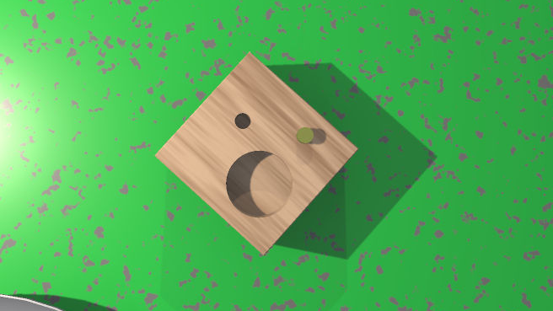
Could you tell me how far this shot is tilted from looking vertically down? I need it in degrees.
Approximately 3 deg
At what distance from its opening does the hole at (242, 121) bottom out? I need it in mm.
Approximately 10 mm
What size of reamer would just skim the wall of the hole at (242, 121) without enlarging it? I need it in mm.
Approximately 9 mm
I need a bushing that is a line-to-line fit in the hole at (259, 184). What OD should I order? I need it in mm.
Approximately 36 mm
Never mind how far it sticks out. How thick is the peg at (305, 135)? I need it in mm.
Approximately 9 mm
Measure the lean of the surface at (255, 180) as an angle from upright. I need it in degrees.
Approximately 90 deg
